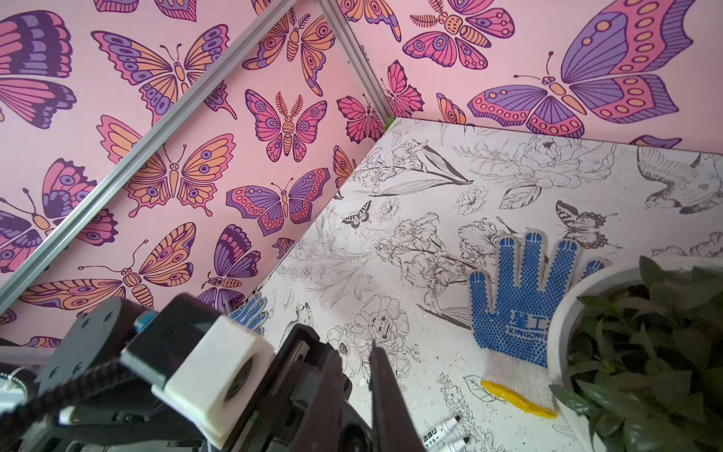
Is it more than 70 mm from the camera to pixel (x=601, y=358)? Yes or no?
yes
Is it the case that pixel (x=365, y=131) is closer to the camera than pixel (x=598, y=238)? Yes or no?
no
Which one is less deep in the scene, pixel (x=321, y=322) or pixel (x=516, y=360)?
The closer one is pixel (x=516, y=360).
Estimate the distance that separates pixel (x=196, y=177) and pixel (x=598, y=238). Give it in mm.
roughly 757 mm
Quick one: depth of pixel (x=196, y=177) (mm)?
Estimated at 603 mm.
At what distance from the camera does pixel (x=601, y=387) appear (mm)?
Somewhere near 142 mm.
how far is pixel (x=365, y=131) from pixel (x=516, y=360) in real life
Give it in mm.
Just about 672 mm.
